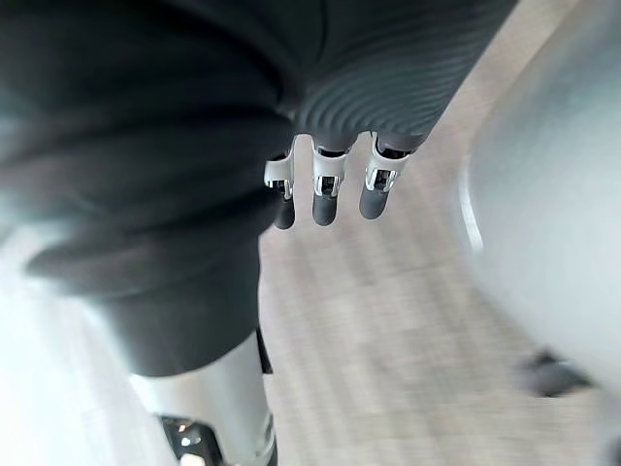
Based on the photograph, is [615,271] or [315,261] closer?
[615,271]

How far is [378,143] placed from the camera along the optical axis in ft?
0.435

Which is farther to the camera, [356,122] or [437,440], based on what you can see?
[437,440]

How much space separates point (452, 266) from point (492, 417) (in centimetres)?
26.8

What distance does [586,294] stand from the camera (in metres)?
0.142

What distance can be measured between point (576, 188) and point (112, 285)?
0.600ft

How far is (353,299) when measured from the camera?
62.6cm

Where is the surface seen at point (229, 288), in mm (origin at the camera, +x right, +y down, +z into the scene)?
(-16, 9, 63)

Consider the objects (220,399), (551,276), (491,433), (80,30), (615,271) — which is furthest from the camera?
(491,433)

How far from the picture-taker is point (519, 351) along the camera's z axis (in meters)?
0.484

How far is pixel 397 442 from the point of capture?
1.917ft

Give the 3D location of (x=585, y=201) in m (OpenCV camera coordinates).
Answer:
(0.128, -0.020, 0.131)

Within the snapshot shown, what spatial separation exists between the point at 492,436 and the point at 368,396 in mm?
222

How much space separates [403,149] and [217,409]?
4.84 inches

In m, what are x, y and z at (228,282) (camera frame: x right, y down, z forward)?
(-0.016, 0.008, 0.062)

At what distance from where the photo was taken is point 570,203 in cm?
13.7

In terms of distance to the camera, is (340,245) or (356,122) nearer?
(356,122)

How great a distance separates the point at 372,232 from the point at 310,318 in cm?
24.7

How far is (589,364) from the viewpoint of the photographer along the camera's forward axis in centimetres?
15.9

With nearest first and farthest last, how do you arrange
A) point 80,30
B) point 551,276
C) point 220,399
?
1. point 80,30
2. point 220,399
3. point 551,276

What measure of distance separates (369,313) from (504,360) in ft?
0.787

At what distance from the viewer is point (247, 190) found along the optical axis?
2.42 inches

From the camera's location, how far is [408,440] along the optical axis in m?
0.574
